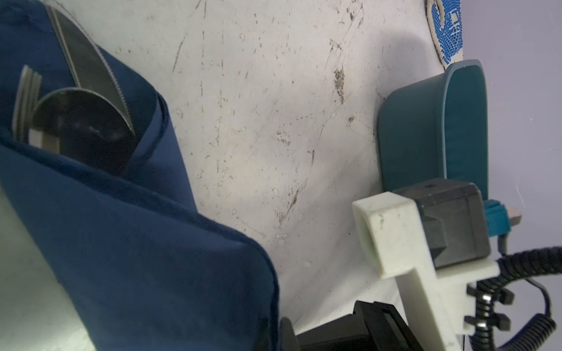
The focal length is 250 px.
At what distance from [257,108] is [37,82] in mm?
108

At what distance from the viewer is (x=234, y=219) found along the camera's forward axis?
160mm

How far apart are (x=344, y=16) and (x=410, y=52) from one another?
13.8 cm

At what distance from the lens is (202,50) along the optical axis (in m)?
0.146

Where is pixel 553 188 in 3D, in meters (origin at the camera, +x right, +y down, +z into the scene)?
(0.458, 0.022, 0.430)

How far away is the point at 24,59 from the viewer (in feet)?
0.312

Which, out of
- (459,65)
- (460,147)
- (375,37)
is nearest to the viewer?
(459,65)

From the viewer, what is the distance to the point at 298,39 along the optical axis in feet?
0.646

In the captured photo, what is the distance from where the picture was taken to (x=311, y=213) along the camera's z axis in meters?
0.209

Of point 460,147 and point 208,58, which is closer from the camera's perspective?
point 208,58

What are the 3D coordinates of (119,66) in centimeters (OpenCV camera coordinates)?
(-7.3, -4.6, 11.5)

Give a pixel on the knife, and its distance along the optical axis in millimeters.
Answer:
(88, 58), 107 millimeters

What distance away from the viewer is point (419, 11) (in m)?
0.339

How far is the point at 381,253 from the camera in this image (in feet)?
0.341

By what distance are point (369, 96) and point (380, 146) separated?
0.050m

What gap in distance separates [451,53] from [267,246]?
409mm

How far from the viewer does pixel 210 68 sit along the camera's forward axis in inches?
5.89

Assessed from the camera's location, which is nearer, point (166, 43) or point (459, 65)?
point (166, 43)
